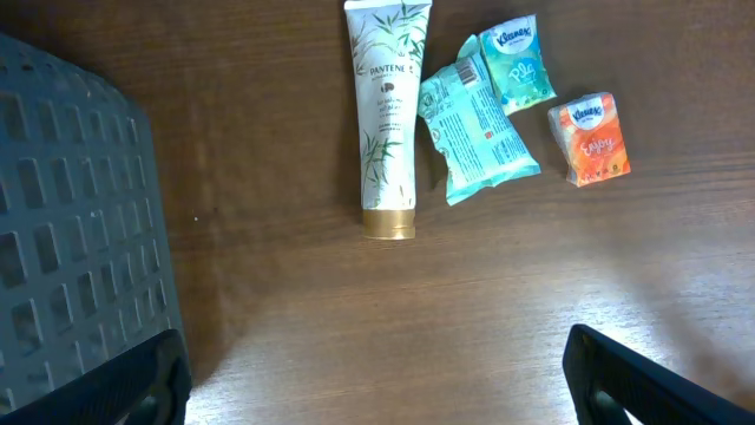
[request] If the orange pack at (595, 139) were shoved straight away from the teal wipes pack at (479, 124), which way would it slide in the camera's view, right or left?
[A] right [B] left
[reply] [A]
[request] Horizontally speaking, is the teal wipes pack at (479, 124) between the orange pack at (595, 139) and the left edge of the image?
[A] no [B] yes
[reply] [B]
